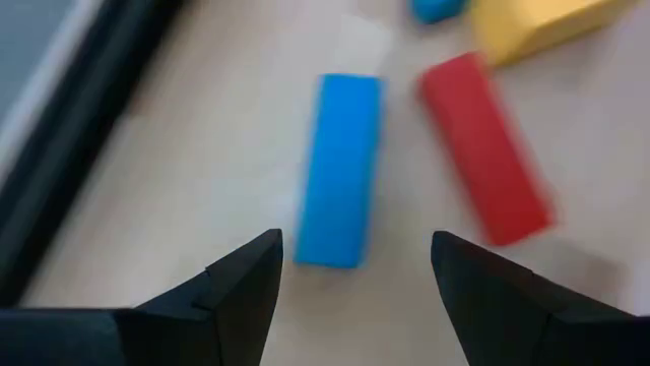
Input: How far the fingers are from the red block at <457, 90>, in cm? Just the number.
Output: 7.3
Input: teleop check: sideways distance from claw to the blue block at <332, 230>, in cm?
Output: 0.8 left
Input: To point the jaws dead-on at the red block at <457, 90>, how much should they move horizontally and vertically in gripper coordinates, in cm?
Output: 4.1 right, 4.6 up
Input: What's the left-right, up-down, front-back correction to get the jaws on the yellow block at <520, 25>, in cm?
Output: 6.2 right, 7.0 up, 3.9 forward
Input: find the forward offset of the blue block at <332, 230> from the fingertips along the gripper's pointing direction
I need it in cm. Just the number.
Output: 1.4
